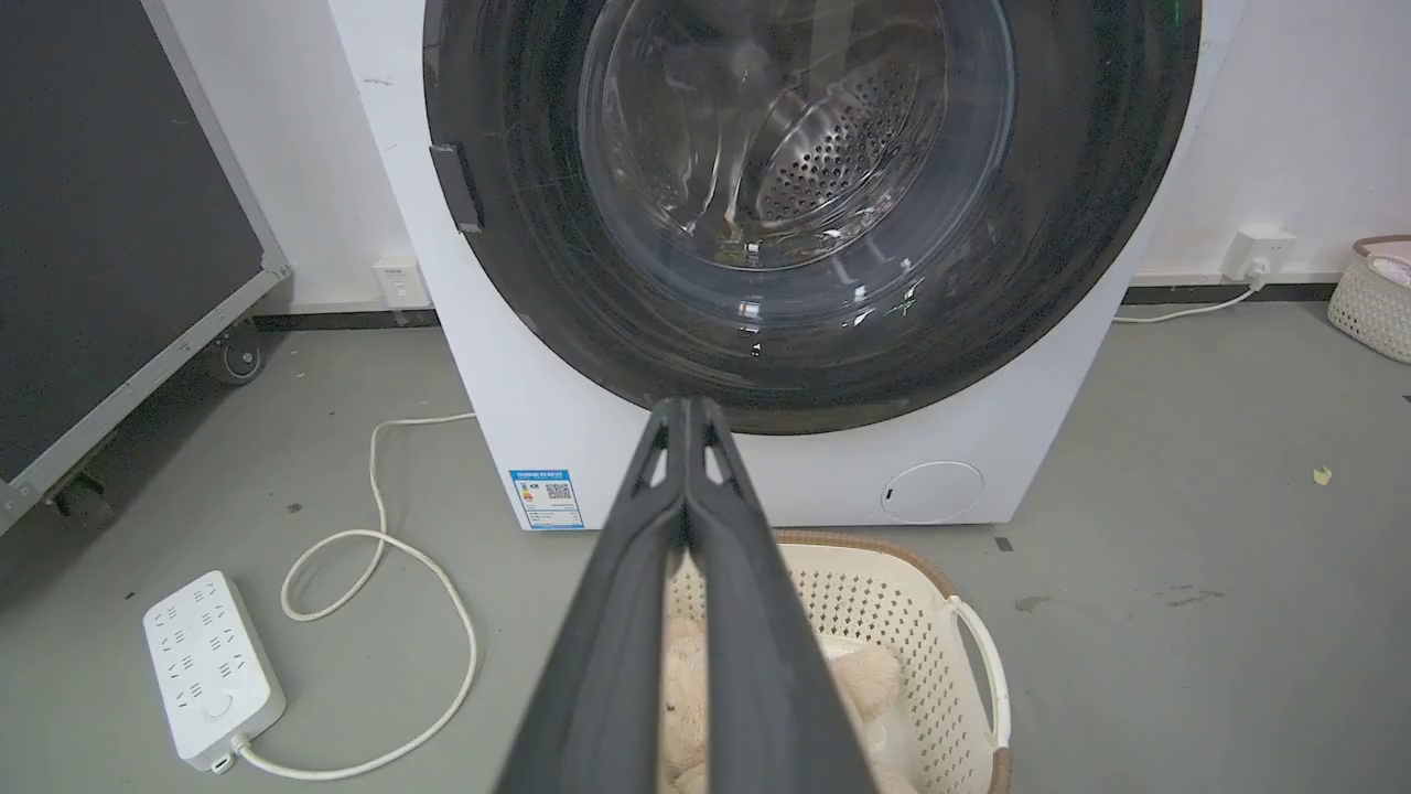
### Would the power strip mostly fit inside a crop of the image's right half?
No

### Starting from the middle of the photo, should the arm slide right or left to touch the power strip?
Left

